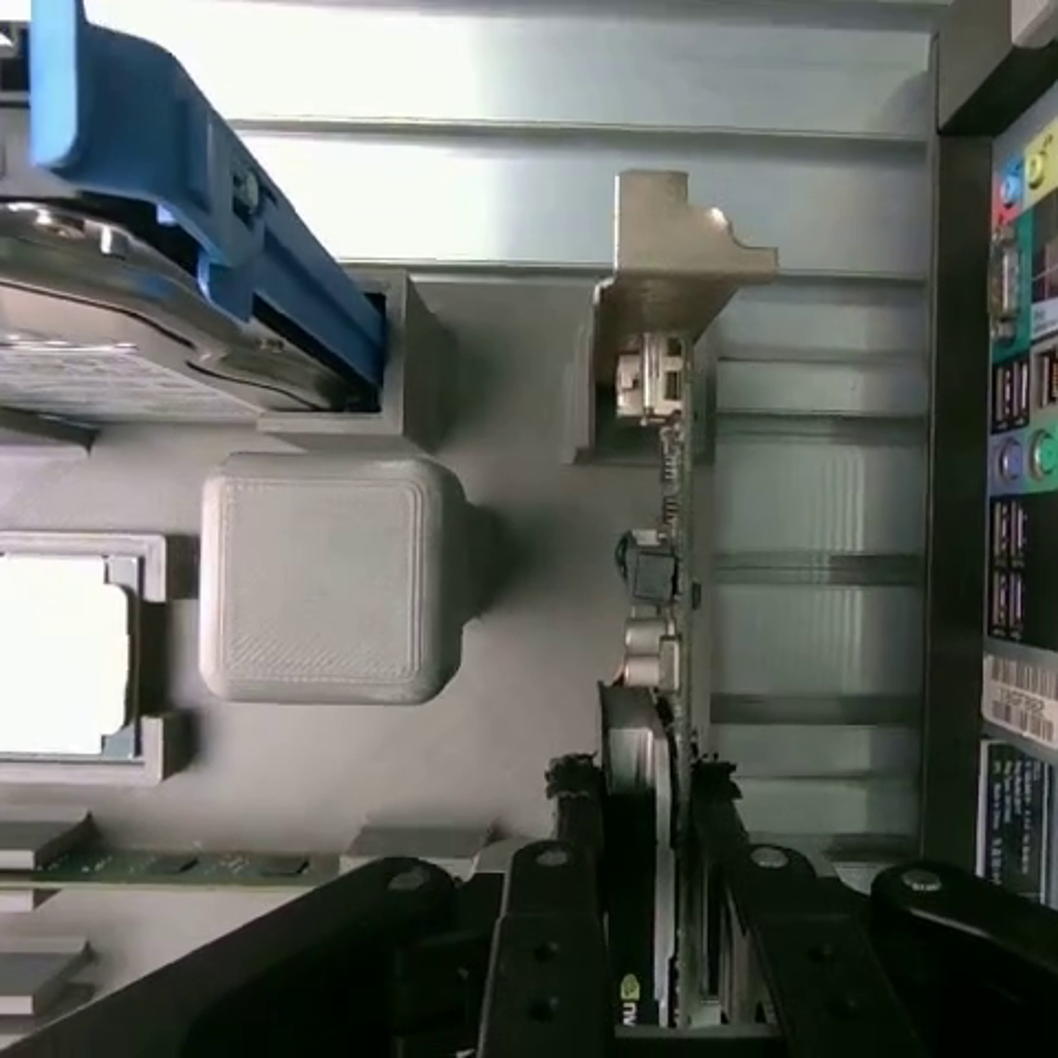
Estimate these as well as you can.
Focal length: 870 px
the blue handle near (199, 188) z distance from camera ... 0.095 meters
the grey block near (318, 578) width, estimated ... 0.030 meters
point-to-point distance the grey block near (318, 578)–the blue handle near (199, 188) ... 0.045 meters
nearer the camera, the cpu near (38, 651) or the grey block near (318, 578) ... The grey block
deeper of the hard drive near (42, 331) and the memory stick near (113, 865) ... The memory stick
